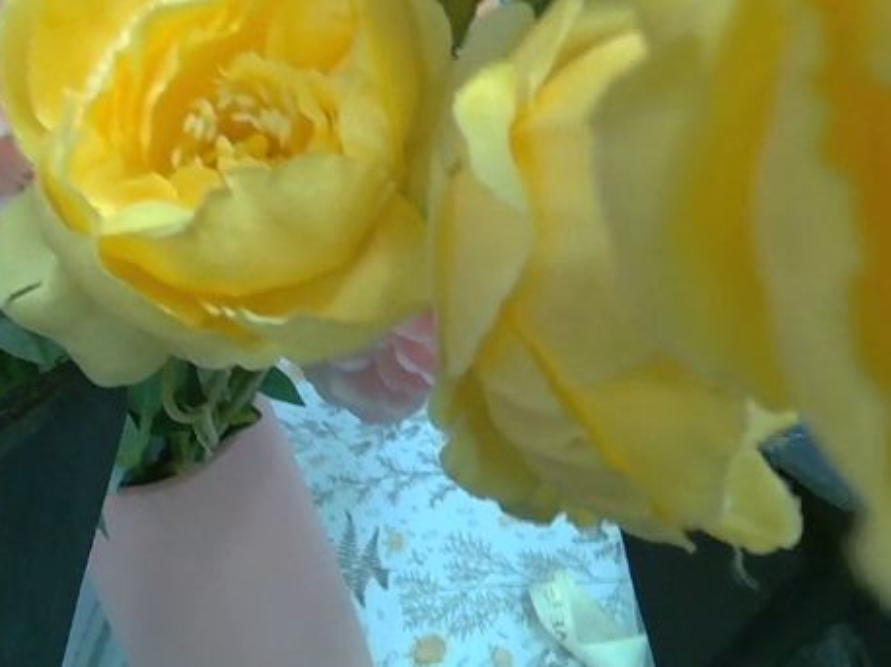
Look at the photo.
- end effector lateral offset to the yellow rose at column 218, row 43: left by 13mm
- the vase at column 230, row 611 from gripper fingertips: 250mm
